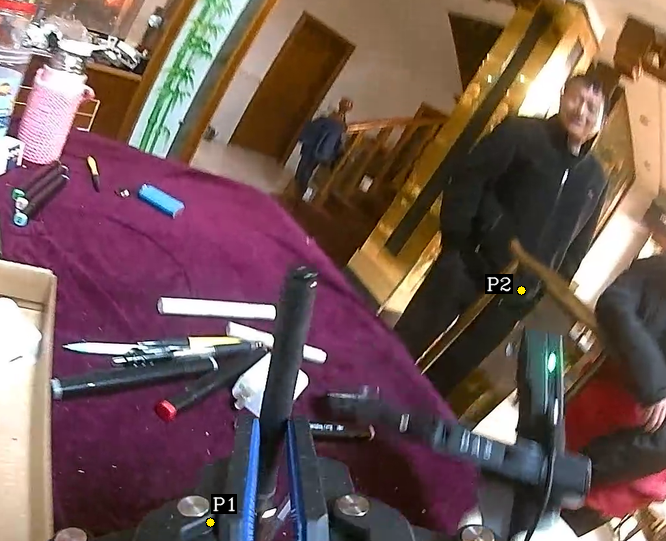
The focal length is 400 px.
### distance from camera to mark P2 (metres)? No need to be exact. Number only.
1.14

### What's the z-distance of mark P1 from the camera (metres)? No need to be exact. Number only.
0.06

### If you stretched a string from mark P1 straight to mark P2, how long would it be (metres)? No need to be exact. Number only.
1.23

